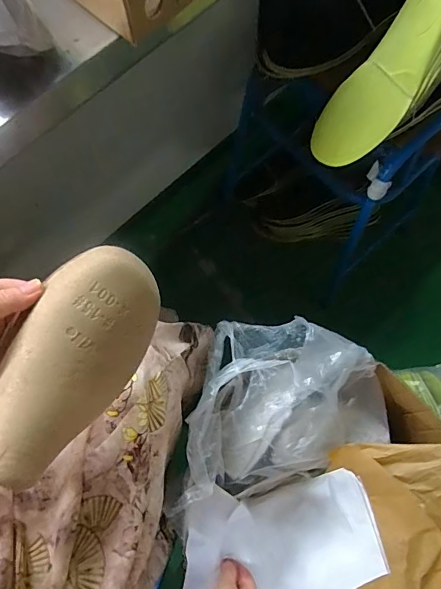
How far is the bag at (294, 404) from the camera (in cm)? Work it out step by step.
Edges: (187, 420), (387, 420)
Actual span: about 29.2 cm
Span in the image = 387 - 187 = 200 px
Focal length: about 420 px
Depth = focal length * actual span / span in the image = 420 * 29.2 / 200 = 61.3 cm
